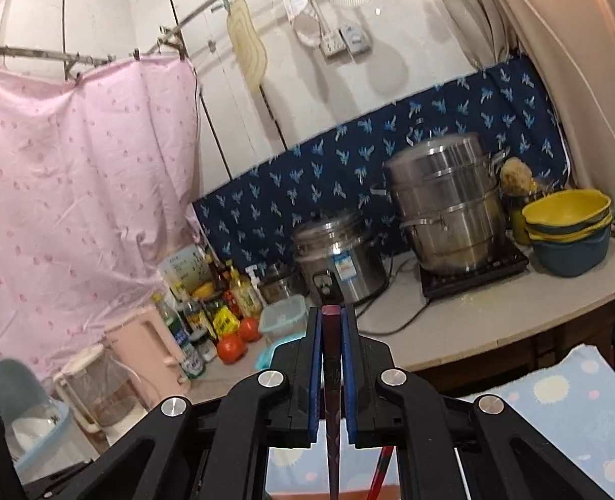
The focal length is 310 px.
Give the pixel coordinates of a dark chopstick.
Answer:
[332,416]

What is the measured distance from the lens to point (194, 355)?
0.868m

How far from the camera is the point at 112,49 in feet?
3.562

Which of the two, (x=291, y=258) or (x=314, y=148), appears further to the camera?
(x=291, y=258)

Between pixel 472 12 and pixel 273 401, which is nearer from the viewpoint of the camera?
pixel 273 401

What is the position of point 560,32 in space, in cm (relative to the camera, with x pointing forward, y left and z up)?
(54.7, -76.7, 67.3)

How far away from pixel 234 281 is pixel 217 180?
0.500 meters

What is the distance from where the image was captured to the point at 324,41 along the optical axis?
1009mm

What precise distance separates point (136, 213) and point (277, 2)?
40.92 inches

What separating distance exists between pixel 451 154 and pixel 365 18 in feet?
2.556

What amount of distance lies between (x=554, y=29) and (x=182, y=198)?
1.507 metres

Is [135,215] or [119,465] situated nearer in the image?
[119,465]

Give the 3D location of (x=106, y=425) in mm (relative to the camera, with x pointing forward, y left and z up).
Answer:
(541, 483, -413)

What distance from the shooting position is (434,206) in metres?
0.676

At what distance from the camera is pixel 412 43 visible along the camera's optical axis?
37.81 inches

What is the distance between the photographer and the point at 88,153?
866 mm

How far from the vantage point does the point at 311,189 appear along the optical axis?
1.130 m

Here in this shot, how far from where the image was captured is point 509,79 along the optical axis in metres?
0.773
